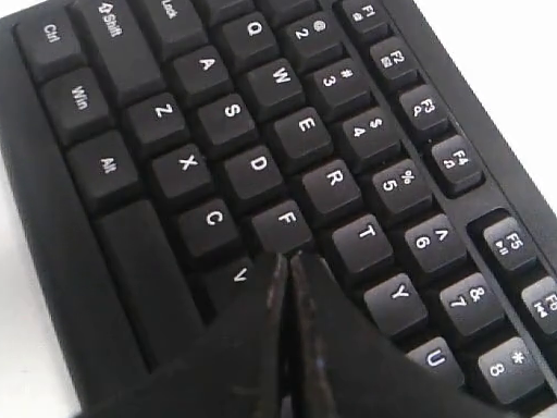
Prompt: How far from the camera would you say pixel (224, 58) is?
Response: about 17.1 cm

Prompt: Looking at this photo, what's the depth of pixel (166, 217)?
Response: about 15.9 cm

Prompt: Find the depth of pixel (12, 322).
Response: about 16.5 cm

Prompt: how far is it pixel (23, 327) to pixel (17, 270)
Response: about 1.7 cm

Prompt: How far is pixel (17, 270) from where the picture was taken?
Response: about 16.9 cm

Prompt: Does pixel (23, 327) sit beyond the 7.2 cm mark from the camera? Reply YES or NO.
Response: YES

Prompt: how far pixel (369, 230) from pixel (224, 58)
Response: about 7.2 cm

